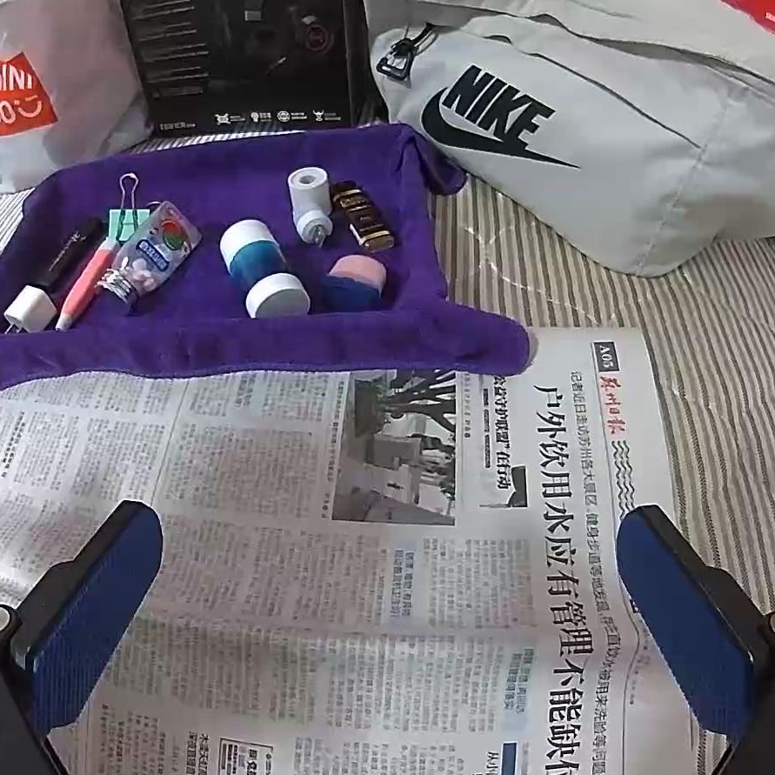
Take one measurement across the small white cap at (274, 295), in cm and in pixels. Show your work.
Physical size ≈ 3.6 cm
Edges: (246, 297), (307, 294)
Size in the image = √((307 - 246)² + (297 - 294)²) = 61 px
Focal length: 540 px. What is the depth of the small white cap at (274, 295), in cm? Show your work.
Distance from the camera = focal length · physical size / size in the image = 540 · 3.6 / 61 = 31.9 cm
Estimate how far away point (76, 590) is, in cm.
7.2
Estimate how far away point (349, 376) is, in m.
0.307
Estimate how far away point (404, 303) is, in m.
0.292
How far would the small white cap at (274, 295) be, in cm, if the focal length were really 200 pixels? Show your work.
Distance from the camera = focal length · physical size / size in the image = 200 · 3.6 / 61 = 11.8 cm
